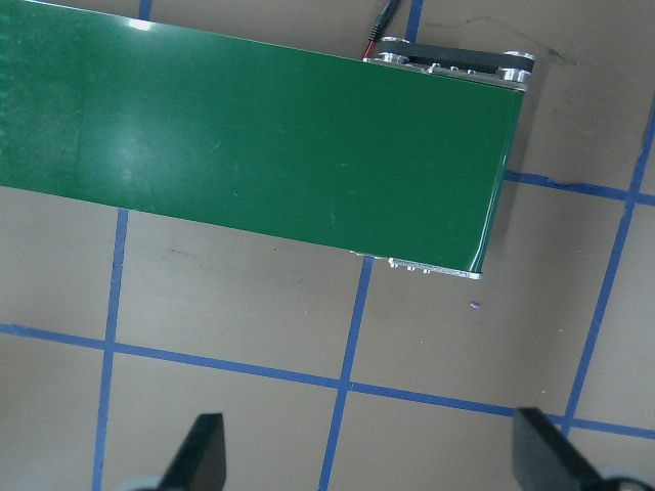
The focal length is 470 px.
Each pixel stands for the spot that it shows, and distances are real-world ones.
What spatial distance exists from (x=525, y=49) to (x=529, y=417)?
0.390 meters

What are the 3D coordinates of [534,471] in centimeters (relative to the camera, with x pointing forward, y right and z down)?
(12.9, 5.6, 6.2)

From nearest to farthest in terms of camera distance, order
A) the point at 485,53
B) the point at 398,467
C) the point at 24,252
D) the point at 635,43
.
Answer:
1. the point at 485,53
2. the point at 635,43
3. the point at 24,252
4. the point at 398,467

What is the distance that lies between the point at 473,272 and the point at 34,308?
42.9 centimetres

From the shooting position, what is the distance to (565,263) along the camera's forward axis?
463mm

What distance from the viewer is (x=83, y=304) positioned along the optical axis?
476 millimetres

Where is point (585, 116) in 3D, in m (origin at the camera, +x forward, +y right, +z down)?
(0.439, 0.236, -0.120)

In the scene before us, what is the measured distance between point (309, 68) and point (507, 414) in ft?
1.288

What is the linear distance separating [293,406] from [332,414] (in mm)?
41

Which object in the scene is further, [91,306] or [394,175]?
[91,306]

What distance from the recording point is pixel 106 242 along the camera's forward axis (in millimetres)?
465

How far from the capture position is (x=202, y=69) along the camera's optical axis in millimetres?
370

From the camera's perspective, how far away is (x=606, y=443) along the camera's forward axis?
0.497 m

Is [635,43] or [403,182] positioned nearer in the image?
[403,182]

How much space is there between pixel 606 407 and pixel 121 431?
50.9 cm

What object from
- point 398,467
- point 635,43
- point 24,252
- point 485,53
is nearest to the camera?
point 485,53

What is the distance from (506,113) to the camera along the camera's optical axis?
37.3 cm

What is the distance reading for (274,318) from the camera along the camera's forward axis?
0.476m

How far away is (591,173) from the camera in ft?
1.469

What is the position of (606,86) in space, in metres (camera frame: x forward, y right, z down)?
(0.434, 0.253, -0.146)

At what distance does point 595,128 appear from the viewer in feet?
1.445

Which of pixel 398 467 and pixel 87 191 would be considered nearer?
pixel 87 191

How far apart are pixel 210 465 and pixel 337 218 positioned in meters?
0.273
